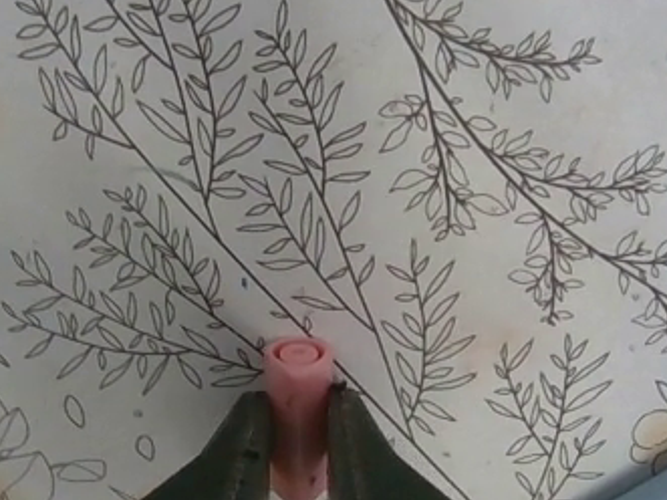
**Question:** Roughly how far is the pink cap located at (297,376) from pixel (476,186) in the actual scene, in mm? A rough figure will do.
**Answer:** Somewhere around 44 millimetres.

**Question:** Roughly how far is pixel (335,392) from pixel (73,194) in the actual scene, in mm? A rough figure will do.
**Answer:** Somewhere around 55 millimetres.

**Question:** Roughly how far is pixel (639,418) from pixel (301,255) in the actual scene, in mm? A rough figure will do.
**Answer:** Somewhere around 76 millimetres.

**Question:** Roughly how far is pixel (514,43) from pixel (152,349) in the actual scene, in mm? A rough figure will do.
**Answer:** Somewhere around 81 millimetres.

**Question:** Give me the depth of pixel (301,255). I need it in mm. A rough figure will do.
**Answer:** Its depth is about 137 millimetres.

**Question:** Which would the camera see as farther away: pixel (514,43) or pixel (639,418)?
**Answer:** That's pixel (639,418).

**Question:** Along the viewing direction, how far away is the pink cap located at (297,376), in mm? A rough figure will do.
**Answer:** Close to 137 millimetres.

